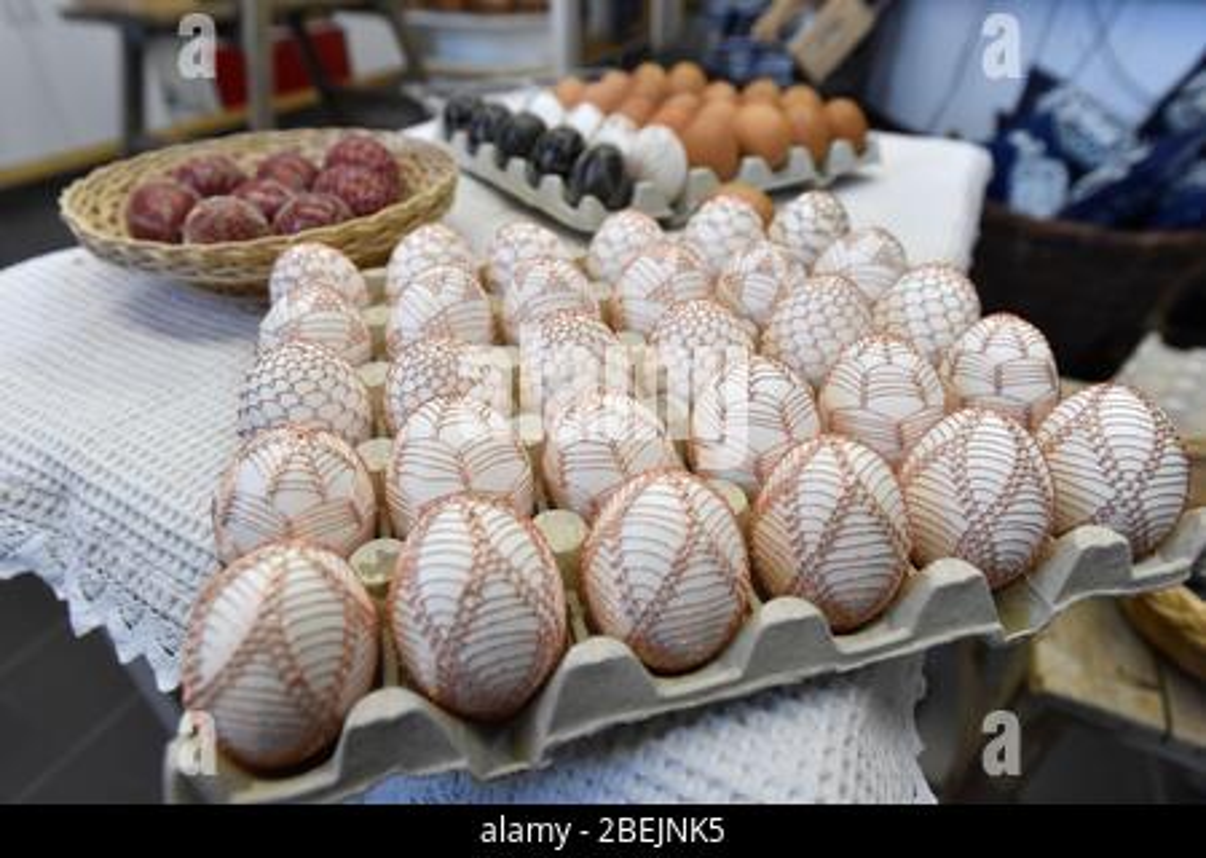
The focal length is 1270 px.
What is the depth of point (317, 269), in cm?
69.4
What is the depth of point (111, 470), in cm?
63.3
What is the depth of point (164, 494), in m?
0.614
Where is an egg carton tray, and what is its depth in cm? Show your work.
Pixel: (647, 191)
Edges: (464, 170), (877, 159)
Apparent size = sqrt((877 - 464)**2 + (170 - 159)**2) = 413 px
Actual size ~ 29.6 cm
Distance from the camera = focal length * actual size / apparent size = 1270 * 29.6 / 413 = 91.0 cm
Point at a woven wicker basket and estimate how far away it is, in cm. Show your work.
Pixel: (255, 256)
Edges: (68, 223), (454, 191)
Apparent size = sqrt((454 - 68)**2 + (223 - 191)**2) = 387 px
Actual size ~ 23.3 cm
Distance from the camera = focal length * actual size / apparent size = 1270 * 23.3 / 387 = 76.5 cm
